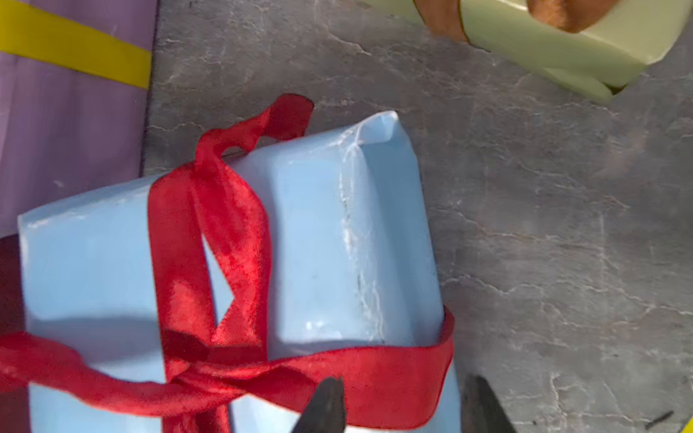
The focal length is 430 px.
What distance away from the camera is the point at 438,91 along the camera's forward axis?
7.51 inches

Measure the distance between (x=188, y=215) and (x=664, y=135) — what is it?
0.184m

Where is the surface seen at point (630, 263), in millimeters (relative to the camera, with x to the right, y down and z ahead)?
(118, 18, 168)

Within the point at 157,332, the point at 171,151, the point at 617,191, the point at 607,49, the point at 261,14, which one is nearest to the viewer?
the point at 607,49

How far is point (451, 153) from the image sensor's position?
7.49 inches

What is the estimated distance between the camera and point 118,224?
0.153 meters

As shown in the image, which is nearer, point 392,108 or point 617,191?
point 617,191

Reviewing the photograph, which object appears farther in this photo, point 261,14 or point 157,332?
point 261,14

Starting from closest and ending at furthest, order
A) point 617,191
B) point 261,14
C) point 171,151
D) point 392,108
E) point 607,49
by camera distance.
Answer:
point 607,49
point 617,191
point 392,108
point 261,14
point 171,151

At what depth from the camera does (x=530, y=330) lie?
0.601 feet

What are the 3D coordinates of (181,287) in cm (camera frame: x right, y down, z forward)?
(-4.9, 1.9, 14.2)

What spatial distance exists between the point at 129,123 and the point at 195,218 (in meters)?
0.123

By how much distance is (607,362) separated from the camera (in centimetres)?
17.3

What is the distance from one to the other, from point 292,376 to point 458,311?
0.093 m

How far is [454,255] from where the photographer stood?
0.630ft

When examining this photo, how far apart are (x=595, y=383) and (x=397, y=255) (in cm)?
11.3

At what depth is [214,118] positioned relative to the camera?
0.231 m

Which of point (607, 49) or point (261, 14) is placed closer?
point (607, 49)

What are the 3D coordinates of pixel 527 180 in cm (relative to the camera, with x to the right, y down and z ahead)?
(8.0, -1.5, 18.0)

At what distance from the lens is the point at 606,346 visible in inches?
6.82

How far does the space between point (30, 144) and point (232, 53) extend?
94mm

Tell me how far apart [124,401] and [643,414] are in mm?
189

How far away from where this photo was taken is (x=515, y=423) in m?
0.187
